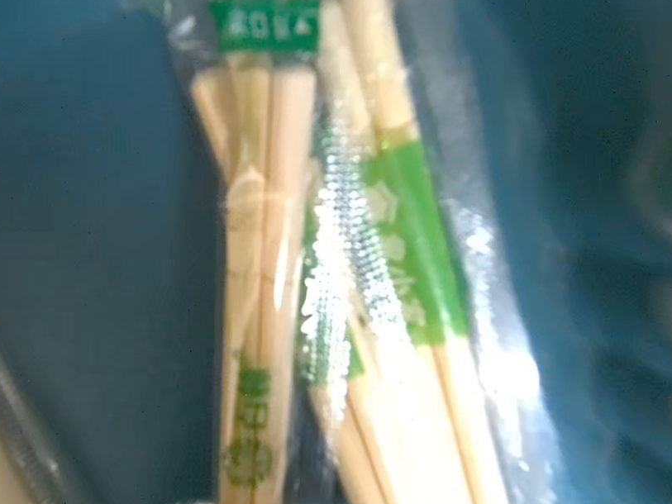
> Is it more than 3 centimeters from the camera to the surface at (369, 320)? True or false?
true
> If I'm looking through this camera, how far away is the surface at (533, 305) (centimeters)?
8.7 centimeters
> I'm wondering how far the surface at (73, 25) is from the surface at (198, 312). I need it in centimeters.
3.9 centimeters
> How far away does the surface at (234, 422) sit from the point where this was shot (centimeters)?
8.0 centimeters
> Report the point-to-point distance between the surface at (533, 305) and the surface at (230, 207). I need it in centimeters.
4.7 centimeters
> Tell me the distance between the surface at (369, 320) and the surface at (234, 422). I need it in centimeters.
2.5 centimeters
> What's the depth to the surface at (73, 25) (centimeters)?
6.8 centimeters
